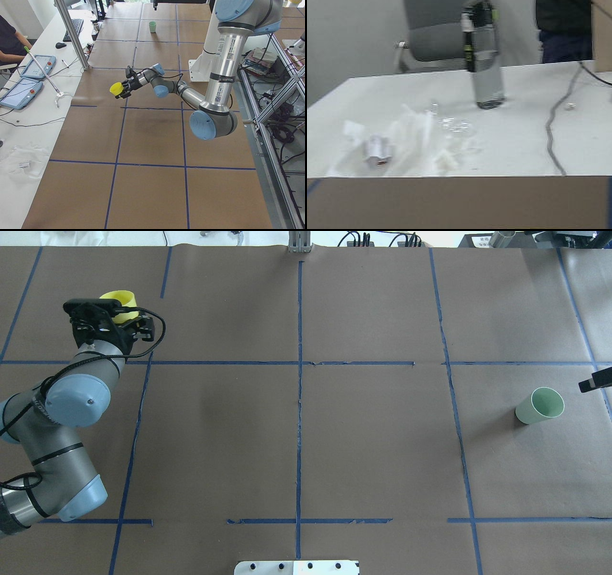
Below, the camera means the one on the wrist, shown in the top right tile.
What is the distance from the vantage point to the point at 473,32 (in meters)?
0.95

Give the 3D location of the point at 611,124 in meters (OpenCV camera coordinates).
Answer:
(0.295, 0.019, 0.844)

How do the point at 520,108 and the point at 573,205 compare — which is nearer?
the point at 573,205

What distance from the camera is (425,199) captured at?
1.795 ft

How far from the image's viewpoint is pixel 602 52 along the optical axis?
3.537ft

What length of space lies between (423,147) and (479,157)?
0.348 feet

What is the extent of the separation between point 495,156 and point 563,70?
432 millimetres

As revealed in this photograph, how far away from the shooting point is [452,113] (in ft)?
3.40

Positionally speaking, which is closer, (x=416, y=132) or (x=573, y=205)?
(x=573, y=205)

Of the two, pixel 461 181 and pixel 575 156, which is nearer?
pixel 461 181

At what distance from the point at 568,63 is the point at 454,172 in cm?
55.6

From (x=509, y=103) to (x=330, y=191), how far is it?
0.52 m

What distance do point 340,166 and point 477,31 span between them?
389mm

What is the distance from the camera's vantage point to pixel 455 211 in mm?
514

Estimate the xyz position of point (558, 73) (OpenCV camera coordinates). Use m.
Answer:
(0.253, -0.104, 1.130)

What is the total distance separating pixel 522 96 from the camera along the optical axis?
3.438 feet

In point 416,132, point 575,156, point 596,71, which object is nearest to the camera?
point 575,156

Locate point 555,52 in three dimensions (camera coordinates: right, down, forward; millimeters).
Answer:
(303, -198, 1395)

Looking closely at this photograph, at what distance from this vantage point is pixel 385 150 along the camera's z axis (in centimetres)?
83.1

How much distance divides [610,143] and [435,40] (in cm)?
175.5

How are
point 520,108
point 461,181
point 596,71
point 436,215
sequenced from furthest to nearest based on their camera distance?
point 596,71 > point 520,108 > point 461,181 > point 436,215

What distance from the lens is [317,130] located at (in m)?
1.09

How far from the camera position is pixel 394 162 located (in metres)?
0.82
